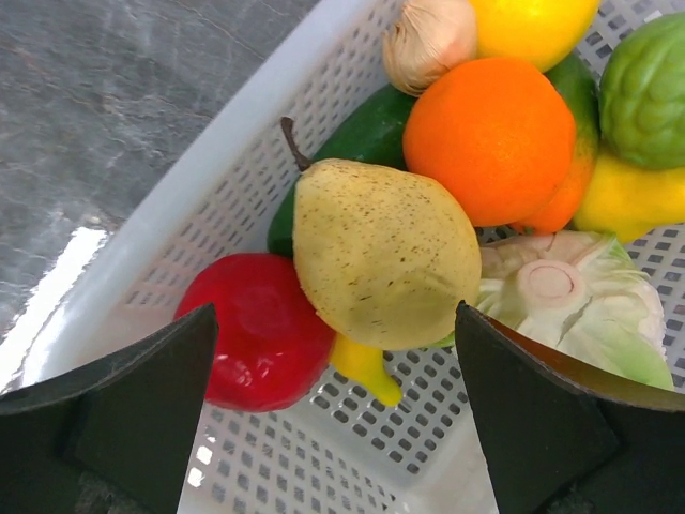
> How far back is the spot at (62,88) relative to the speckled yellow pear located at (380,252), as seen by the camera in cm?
7.7 cm
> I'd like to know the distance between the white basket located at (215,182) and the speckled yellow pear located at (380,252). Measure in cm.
6.3 cm
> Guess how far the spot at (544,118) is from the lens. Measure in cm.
16.5 cm
